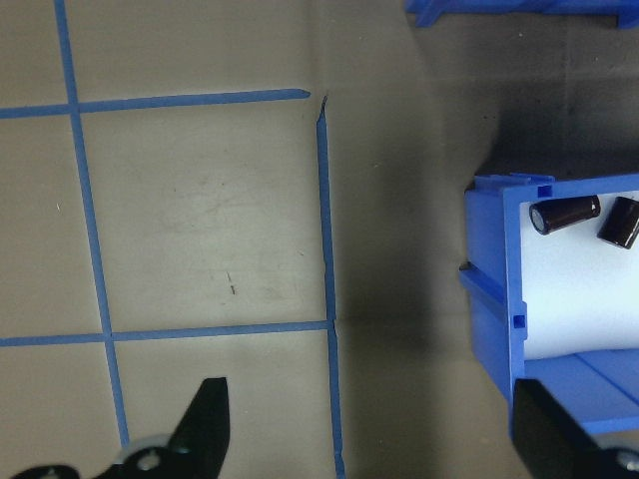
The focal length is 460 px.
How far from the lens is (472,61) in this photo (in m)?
0.436

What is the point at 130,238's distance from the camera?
1.546 feet

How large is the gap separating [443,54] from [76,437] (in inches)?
22.06

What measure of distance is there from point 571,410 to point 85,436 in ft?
1.624

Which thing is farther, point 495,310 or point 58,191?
point 58,191

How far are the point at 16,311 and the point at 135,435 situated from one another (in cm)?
18.5

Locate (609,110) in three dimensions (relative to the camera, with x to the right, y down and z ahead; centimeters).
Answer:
(27.5, -12.5, 44.3)

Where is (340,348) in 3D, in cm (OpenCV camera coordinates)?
(1.9, 11.6, 49.3)

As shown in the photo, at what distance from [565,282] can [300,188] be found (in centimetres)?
28.0

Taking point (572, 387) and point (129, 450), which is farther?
point (129, 450)

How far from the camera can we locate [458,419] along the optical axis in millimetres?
507

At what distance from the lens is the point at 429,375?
19.60 inches

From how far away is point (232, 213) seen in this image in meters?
0.466

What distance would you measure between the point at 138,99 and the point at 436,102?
0.943 ft

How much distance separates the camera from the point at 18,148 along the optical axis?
0.454 metres

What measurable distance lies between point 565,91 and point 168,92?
380 millimetres

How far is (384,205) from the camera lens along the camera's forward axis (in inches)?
18.24

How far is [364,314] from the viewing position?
1.592 feet

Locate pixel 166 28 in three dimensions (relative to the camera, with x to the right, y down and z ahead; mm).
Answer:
(-147, -198, 432)

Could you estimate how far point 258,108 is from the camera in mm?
446
